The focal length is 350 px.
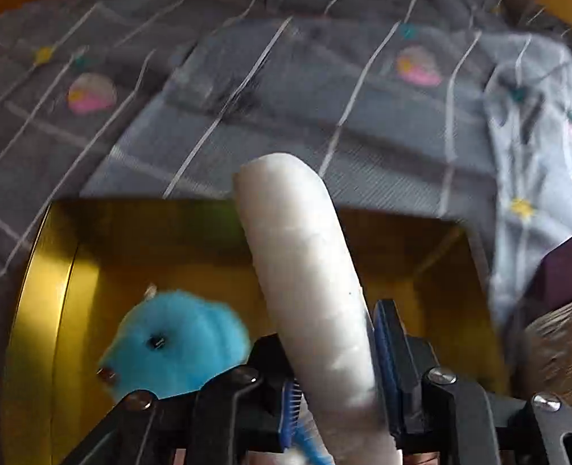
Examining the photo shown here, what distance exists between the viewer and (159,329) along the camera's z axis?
0.154 m

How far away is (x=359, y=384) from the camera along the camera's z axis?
3.30 inches

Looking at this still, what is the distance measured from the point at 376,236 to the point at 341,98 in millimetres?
171

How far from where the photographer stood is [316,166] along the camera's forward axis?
0.935 ft

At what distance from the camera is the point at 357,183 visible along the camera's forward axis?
279 millimetres

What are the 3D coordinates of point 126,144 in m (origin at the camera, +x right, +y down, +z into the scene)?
(-0.143, -0.074, 0.279)

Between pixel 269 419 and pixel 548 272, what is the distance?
29.3cm

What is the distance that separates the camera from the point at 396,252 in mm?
239

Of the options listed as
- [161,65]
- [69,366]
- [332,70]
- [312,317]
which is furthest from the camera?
[332,70]

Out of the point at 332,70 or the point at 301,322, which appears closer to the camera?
the point at 301,322

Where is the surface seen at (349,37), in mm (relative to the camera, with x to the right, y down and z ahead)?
(65, -219, 346)

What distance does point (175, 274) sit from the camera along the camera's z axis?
0.763ft

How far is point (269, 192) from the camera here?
8.9 cm

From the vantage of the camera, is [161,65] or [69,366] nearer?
[69,366]

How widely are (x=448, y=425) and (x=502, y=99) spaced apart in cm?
46.4

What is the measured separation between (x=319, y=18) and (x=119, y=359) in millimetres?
376

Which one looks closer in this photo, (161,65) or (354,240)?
(354,240)

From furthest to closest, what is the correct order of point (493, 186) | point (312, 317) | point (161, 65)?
1. point (161, 65)
2. point (493, 186)
3. point (312, 317)

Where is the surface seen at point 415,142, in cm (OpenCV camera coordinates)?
(12.0, -8.4, 30.5)

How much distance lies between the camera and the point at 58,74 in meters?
0.309

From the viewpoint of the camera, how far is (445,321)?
218 mm

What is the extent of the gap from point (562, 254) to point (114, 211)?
351 mm

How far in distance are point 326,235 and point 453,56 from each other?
1.350 ft
